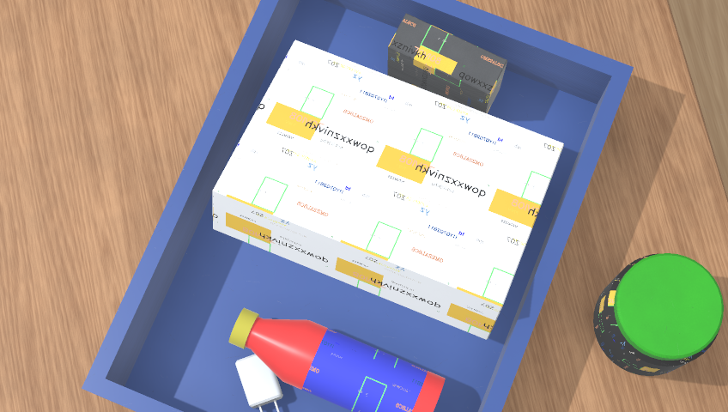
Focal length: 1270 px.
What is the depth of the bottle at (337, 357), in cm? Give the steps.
Real span ≈ 5.2 cm
Endpoints: (321, 398), (347, 336)
Span in pixels = sqrt((347 - 321)^2 + (398 - 336)^2) = 67 px
Depth = focal length * real span / span in pixels = 1270 * 5.2 / 67 = 98.6 cm
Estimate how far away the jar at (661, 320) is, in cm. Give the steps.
Real span ≈ 8.7 cm
Endpoints: (632, 261), (683, 364)
Span in pixels = sqrt((683 - 632)^2 + (364 - 261)^2) = 115 px
Depth = focal length * real span / span in pixels = 1270 * 8.7 / 115 = 96.1 cm
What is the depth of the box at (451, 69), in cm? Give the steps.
Real span ≈ 9.5 cm
Endpoints: (390, 41), (498, 91)
Span in pixels = sqrt((498 - 390)^2 + (91 - 41)^2) = 119 px
Depth = focal length * real span / span in pixels = 1270 * 9.5 / 119 = 101.4 cm
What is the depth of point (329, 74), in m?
1.031
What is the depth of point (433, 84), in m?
1.059
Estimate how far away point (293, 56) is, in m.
1.037
